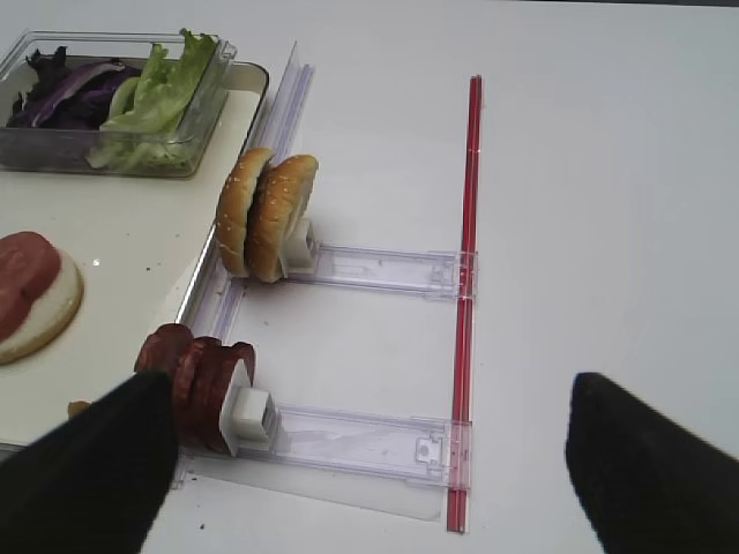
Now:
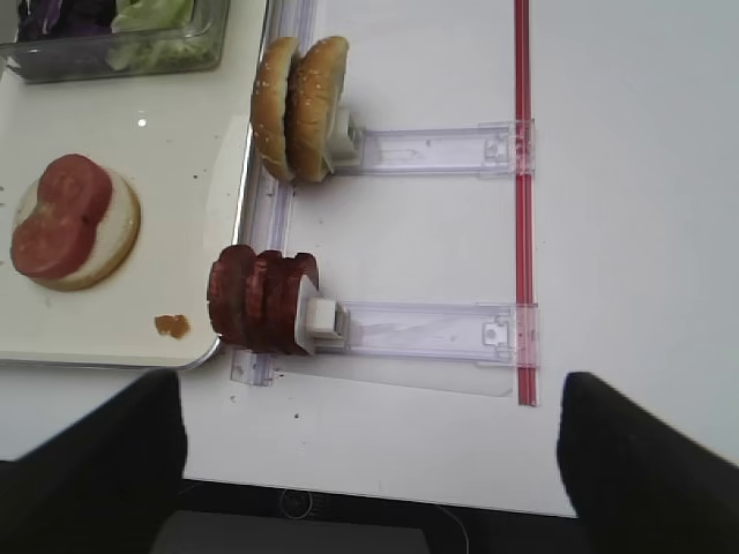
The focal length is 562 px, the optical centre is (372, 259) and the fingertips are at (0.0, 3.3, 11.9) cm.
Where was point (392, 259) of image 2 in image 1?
[332, 365]
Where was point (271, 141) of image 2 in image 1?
[233, 230]
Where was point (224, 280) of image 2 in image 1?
[157, 353]
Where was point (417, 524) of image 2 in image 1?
out of view
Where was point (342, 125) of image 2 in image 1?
[301, 232]
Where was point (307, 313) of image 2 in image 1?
[236, 402]
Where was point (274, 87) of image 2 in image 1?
[244, 182]
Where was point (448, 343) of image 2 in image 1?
[379, 456]
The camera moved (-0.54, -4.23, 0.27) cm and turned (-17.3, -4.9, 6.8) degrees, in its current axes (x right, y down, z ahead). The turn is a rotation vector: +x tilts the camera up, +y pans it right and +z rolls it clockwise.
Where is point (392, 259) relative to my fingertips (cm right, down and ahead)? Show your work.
In image 1: (332, 365)
Lens distortion: small
With the camera's turn undone = (332, 365) rotated by (17.3, 4.9, -6.8) degrees = (383, 195)
Parallax in y = 195 − 259 = -64 px
Pixels from centre = 195 − 259 = -64 px
Depth = (focal length × move down − pixels from centre × move ahead) ÷ parallax = (562 × (-4.23) − (-64) × 0.27) ÷ (-64) = (-2377.26 − (-17.28)) ÷ (-64) = -2359.98 ÷ (-64) = 36.9 cm
Right of the camera = (x − centre x) × depth ÷ focal length = (392 − 372) × 36.9 ÷ 562 = 1.3 cm
Down from the camera = (y − centre y) × depth ÷ focal length = (259 − 259) × 36.9 ÷ 562 = 0.0 cm
From the fingertips = (right, down, depth) − fingertips = (1.3, 0.0, 36.9) − (0.0, 3.3, 11.9) = (1.3, -3.3, 25.0) cm
Between the fingers? no
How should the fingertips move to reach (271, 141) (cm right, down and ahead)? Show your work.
In image 1: (233, 230)
Lens distortion: small
With the camera's turn undone = (233, 230) rotated by (17.3, 4.9, -6.8) degrees = (264, 69)
Parallax in y = 69 − 141 = -72 px
Pixels from centre = 69 − 259 = -190 px
Depth = (focal length × move down − pixels from centre × move ahead) ÷ parallax = (562 × (-4.23) − (-190) × 0.27) ÷ (-72) = (-2377.26 − (-51.3)) ÷ (-72) = -2325.96 ÷ (-72) = 32.3 cm
Right of the camera = (x − centre x) × depth ÷ focal length = (271 − 372) × 32.3 ÷ 562 = -5.8 cm
Down from the camera = (y − centre y) × depth ÷ focal length = (141 − 259) × 32.3 ÷ 562 = -6.8 cm
From the fingertips = (right, down, depth) − fingertips = (-5.8, -6.8, 32.3) − (0.0, 3.3, 11.9) = (-5.8, -10.1, 20.4) cm
Between the fingers? no
